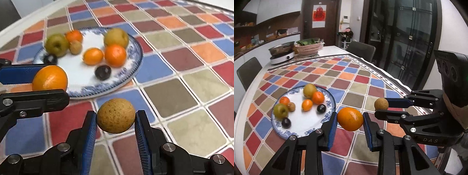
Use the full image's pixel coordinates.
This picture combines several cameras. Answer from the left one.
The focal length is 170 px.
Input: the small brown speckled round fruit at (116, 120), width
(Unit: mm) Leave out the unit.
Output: 27
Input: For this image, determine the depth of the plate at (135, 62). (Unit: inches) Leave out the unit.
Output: 11.5
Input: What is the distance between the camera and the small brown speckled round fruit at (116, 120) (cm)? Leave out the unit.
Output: 11.0
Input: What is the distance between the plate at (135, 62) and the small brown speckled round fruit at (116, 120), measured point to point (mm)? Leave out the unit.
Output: 191
